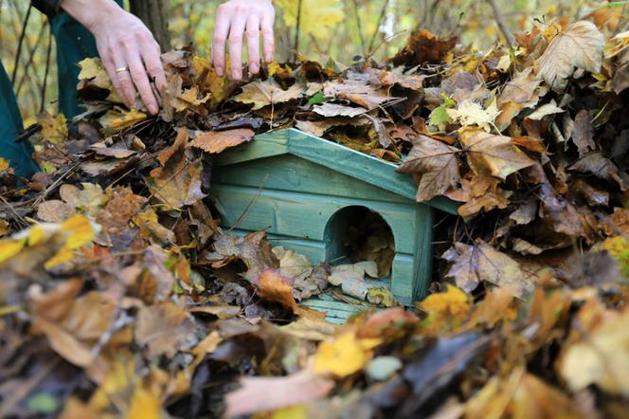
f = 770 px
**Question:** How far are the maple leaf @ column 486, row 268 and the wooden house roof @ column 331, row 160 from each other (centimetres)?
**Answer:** ~27.9 centimetres.

